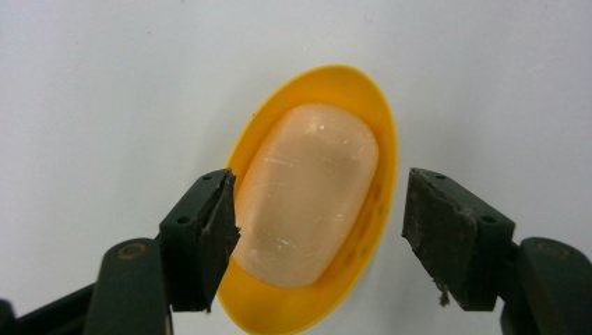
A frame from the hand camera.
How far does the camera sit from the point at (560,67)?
roughly 18.4 centimetres
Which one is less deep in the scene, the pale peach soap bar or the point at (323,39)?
the pale peach soap bar
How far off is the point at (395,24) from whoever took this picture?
roughly 18.8 centimetres
